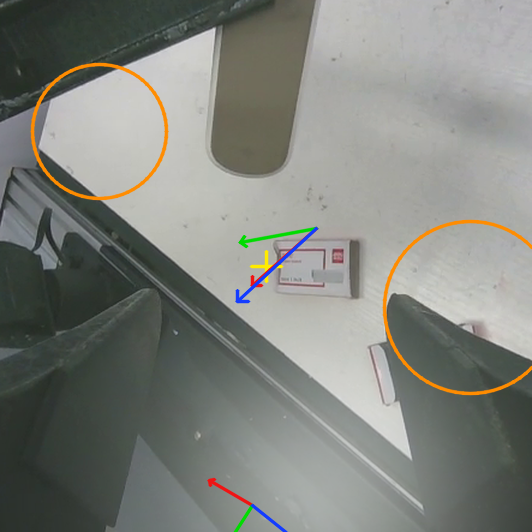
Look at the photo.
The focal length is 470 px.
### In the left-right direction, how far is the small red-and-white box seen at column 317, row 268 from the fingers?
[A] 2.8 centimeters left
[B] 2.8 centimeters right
B

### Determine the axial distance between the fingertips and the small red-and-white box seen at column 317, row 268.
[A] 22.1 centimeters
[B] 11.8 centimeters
B

